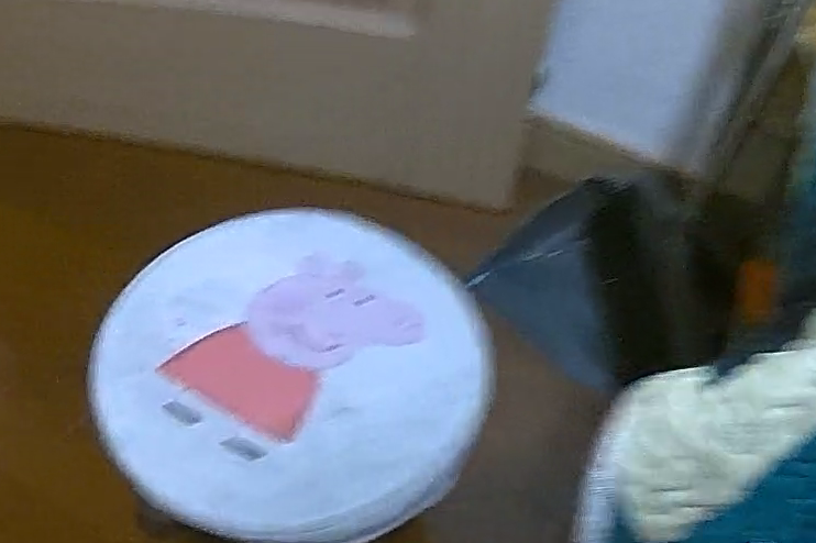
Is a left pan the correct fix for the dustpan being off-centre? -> no
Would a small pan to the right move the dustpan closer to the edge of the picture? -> no
